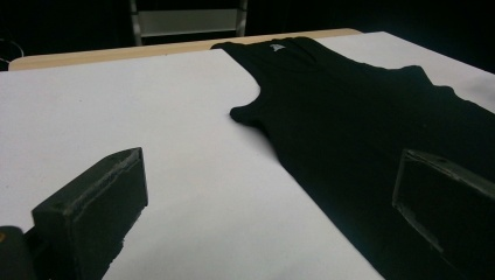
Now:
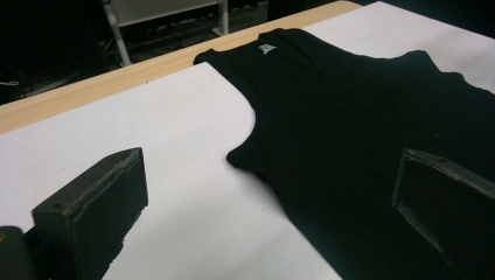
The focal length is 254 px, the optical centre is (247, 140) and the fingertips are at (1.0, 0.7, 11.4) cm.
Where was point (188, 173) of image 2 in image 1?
[192, 120]
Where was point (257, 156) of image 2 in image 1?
[258, 115]
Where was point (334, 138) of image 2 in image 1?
[331, 114]
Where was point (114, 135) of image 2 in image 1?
[130, 85]
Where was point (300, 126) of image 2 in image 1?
[300, 102]
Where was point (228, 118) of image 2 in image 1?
[235, 88]
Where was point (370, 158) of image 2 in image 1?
[363, 132]
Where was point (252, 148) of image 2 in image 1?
[254, 109]
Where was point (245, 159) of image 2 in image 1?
[247, 115]
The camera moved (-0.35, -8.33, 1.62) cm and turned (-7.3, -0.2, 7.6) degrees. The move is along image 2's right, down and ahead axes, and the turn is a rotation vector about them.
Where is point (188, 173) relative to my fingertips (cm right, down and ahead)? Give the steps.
Match in image 1: (192, 120)
Lens distortion: small
With the camera's turn undone = (192, 120) rotated by (7.3, 0.2, -7.6) degrees = (188, 95)
Parallax in y = 95 - 173 = -78 px
Pixels from centre = 95 - 140 = -45 px
Depth = (focal length * move down - pixels from centre * move ahead) / parallax = (254 * (-8.33) - (-45) * 1.62) / (-78) = (-2115.82 - (-72.9)) / (-78) = -2042.92 / (-78) = 26.2 cm
Right of the camera = (x - centre x) * depth / focal length = (188 - 247) * 26.2 / 254 = -6.1 cm
Down from the camera = (y - centre y) * depth / focal length = (173 - 140) * 26.2 / 254 = 3.4 cm
Offset = (right, down, depth) - fingertips = (-6.1, 3.4, 26.2) - (1.0, 0.7, 11.4) = (-7.1, 2.7, 14.8) cm
Between the fingers? no
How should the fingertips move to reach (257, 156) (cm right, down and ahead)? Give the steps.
Match in image 1: (258, 115)
Lens distortion: small
With the camera's turn undone = (258, 115) rotated by (7.3, 0.2, -7.6) degrees = (253, 80)
Parallax in y = 80 - 156 = -76 px
Pixels from centre = 80 - 140 = -60 px
Depth = (focal length * move down - pixels from centre * move ahead) / parallax = (254 * (-8.33) - (-60) * 1.62) / (-76) = (-2115.82 - (-97.2)) / (-76) = -2018.62 / (-76) = 26.6 cm
Right of the camera = (x - centre x) * depth / focal length = (257 - 247) * 26.6 / 254 = 1.0 cm
Down from the camera = (y - centre y) * depth / focal length = (156 - 140) * 26.6 / 254 = 1.7 cm
Offset = (right, down, depth) - fingertips = (1.0, 1.7, 26.6) - (1.0, 0.7, 11.4) = (0.0, 1.0, 15.2) cm
Between the fingers? no
